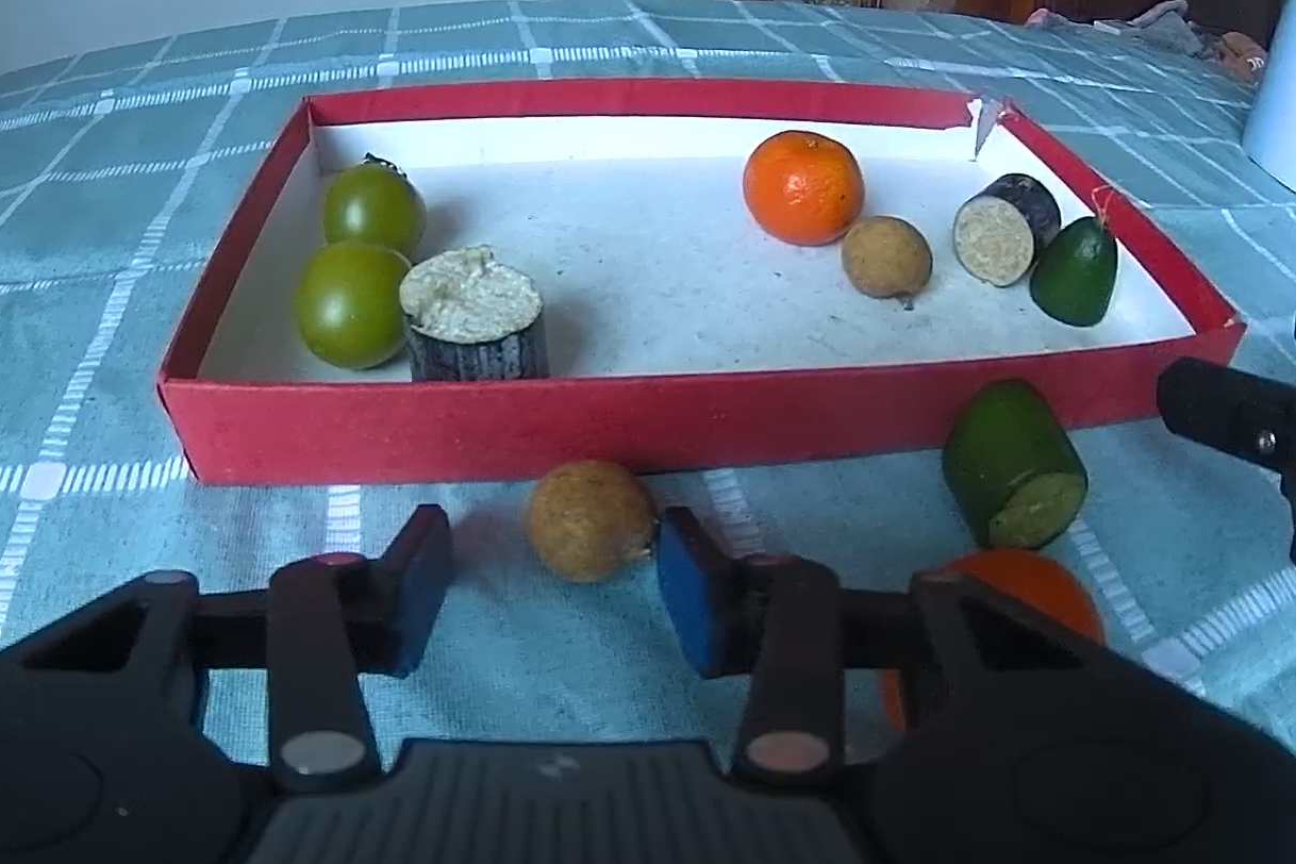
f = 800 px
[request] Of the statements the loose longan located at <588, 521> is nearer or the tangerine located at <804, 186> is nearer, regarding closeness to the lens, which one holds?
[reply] The loose longan is nearer
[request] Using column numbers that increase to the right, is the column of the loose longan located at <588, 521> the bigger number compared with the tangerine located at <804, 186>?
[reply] No
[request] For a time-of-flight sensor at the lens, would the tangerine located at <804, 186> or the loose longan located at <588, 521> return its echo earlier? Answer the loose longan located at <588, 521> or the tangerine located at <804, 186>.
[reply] The loose longan
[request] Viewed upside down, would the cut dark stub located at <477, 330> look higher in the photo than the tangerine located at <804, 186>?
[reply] Yes
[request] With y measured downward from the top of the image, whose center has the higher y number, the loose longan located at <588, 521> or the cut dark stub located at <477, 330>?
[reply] The loose longan
